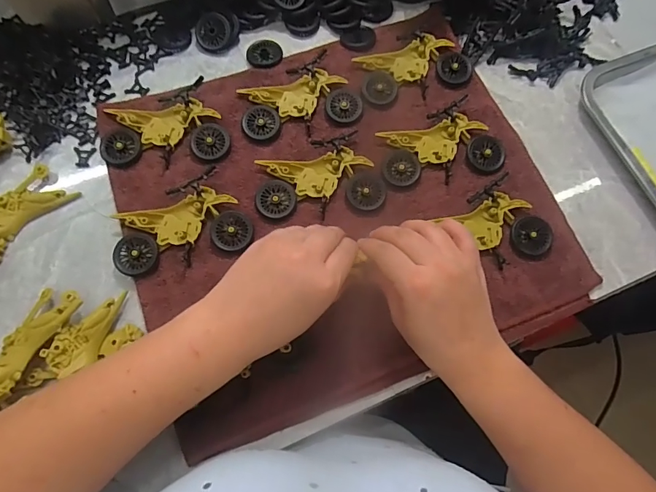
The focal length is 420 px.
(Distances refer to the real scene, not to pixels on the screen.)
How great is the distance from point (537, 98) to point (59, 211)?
0.493 m

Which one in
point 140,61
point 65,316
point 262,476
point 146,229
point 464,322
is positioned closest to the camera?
point 262,476

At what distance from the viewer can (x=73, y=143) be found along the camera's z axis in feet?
1.365

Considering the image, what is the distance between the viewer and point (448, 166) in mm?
412

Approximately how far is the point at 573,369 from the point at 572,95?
888 mm

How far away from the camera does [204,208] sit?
0.385 metres

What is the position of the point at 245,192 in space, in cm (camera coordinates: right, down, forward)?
(-7.8, -5.0, 39.8)

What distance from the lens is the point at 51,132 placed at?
0.414 meters

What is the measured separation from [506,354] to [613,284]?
6.54 inches

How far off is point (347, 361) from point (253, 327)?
11.0 centimetres

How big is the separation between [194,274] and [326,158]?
0.163 m

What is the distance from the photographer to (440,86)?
0.442m

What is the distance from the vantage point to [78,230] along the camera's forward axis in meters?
0.390

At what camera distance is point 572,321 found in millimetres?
679

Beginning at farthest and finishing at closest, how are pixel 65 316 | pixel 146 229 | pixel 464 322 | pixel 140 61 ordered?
pixel 140 61
pixel 146 229
pixel 65 316
pixel 464 322

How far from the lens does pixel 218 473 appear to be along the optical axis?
25.3 cm

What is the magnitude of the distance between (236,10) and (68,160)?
238mm

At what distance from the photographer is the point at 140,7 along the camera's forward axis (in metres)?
0.456

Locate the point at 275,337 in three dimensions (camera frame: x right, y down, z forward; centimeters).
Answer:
(-3.6, 6.2, 28.5)

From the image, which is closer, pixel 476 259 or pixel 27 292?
pixel 476 259

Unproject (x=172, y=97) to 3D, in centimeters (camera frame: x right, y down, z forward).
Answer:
(-15.3, -14.6, 41.5)

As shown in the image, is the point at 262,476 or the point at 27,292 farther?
the point at 27,292

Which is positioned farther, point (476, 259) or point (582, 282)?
point (582, 282)
